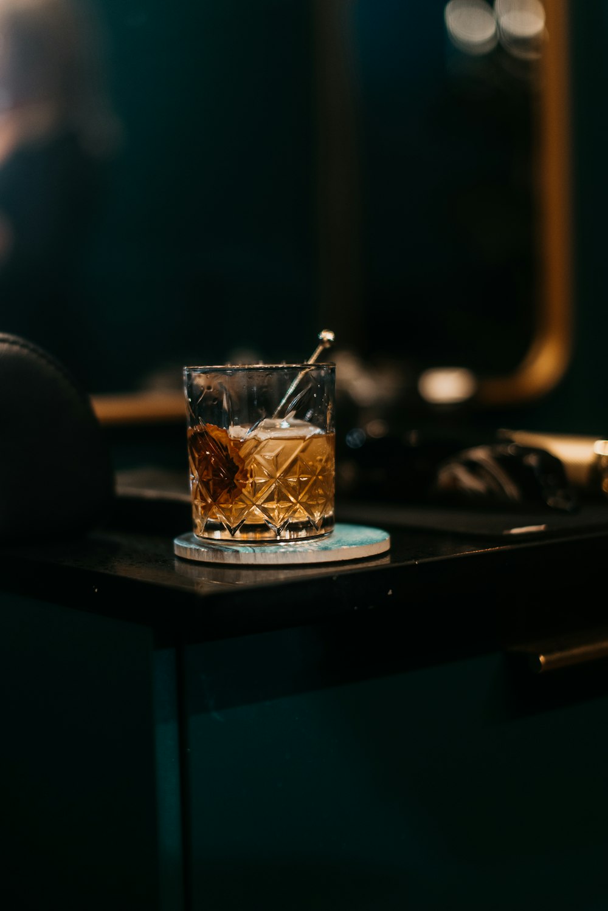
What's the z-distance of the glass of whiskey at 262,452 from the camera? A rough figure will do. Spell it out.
Eighty-one centimetres
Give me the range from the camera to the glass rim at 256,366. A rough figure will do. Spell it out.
Eighty-two centimetres
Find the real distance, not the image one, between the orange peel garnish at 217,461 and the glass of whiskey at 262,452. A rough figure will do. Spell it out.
Three centimetres
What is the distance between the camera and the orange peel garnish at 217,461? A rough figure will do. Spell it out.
Eighty-two centimetres
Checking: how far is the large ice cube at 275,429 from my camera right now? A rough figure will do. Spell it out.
Eighty-one centimetres
